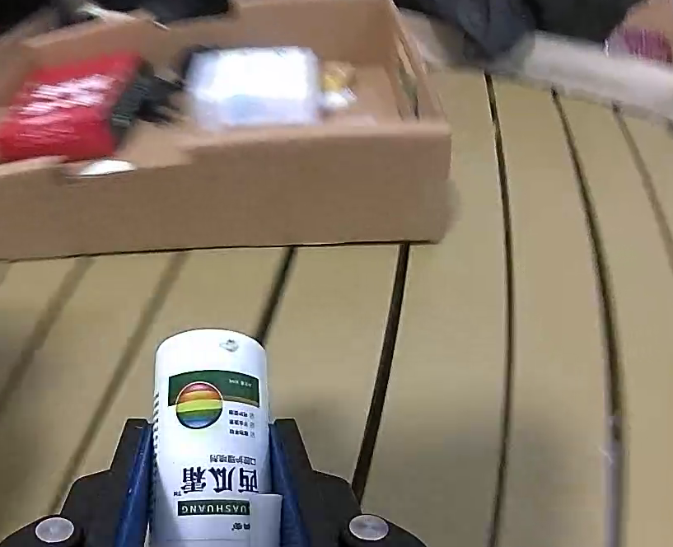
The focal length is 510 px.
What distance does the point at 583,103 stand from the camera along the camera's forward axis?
0.379 meters

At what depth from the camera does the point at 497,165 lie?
318 mm

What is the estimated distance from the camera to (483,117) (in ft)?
1.163

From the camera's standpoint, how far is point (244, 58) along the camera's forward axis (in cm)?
32.3

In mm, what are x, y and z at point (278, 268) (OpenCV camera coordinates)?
(-29, -3, 258)

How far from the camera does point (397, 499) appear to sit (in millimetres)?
183

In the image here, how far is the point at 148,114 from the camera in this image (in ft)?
1.135

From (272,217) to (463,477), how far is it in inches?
5.89

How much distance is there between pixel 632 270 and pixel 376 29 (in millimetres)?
252

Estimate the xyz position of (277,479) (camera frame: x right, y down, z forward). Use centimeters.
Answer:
(-1.1, 4.4, 10.2)

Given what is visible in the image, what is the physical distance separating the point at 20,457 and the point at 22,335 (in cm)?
7.3

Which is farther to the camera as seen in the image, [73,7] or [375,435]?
[73,7]

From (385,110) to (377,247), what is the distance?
0.430 ft

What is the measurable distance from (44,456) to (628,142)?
436 mm

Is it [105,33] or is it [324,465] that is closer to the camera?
[324,465]

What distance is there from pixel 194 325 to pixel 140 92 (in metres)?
0.215

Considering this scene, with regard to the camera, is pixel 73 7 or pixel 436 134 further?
pixel 73 7

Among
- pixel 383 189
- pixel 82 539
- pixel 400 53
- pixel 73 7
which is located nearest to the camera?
pixel 82 539

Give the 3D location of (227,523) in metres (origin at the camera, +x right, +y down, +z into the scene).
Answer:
(-0.020, 0.050, 0.090)

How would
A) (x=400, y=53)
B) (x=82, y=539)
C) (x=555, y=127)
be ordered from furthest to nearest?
(x=555, y=127)
(x=400, y=53)
(x=82, y=539)

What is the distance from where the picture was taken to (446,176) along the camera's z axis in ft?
0.763

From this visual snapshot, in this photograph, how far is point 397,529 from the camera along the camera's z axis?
80 millimetres

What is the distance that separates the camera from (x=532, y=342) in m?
0.231
